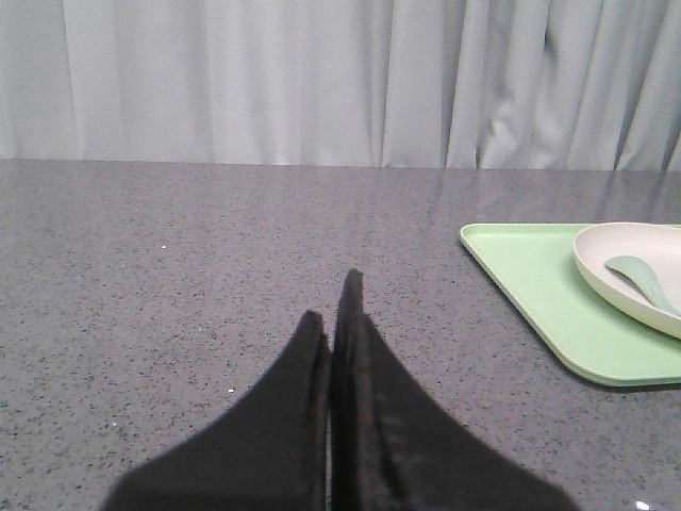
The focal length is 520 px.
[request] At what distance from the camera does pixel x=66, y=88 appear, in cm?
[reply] 70.9 cm
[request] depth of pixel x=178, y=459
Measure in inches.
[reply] 2.5 in
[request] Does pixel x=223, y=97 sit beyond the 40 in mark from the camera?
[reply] No
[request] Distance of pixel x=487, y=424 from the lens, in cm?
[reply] 33.8 cm
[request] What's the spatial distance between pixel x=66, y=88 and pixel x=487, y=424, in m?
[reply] 0.674 m
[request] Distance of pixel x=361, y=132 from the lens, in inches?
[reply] 31.8 in
